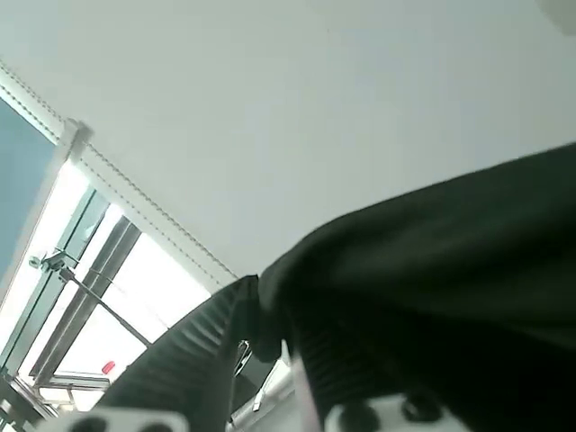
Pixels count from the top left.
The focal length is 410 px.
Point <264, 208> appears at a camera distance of 65.3 centimeters.
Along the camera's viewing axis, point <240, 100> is 63.9 centimeters out.
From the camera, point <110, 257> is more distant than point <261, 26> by 75.8 centimeters.
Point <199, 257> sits 67.8 centimeters from the camera.
